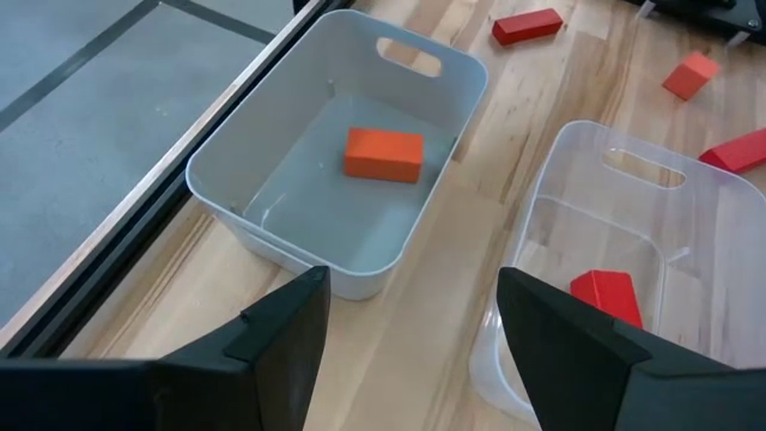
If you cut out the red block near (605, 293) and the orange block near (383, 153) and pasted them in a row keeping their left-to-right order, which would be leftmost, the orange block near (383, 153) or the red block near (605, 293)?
The orange block
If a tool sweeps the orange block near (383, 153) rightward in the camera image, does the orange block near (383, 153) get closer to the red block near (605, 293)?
Yes
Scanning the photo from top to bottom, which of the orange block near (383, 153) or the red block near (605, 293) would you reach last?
The red block
